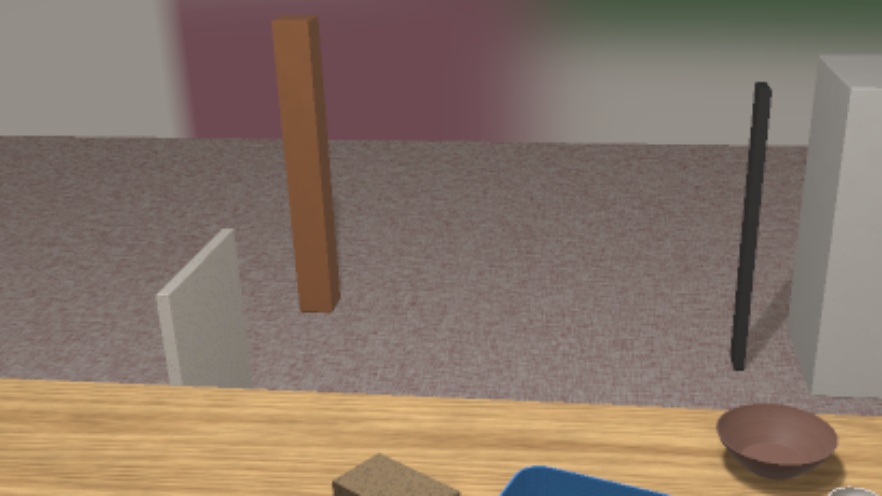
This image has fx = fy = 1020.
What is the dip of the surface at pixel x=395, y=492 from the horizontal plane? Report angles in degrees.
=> ~0°
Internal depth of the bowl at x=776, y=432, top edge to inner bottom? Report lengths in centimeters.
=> ~3.6 cm
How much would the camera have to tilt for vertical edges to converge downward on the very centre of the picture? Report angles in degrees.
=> ~69°
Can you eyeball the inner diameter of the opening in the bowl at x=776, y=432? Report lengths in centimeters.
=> ~12.6 cm
